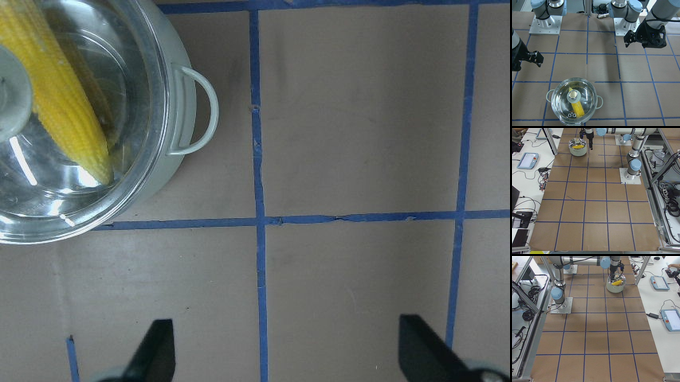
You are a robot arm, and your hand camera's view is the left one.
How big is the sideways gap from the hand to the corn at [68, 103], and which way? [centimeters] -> Left by 17.6 cm
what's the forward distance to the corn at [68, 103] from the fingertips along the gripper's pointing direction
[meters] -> 0.175 m
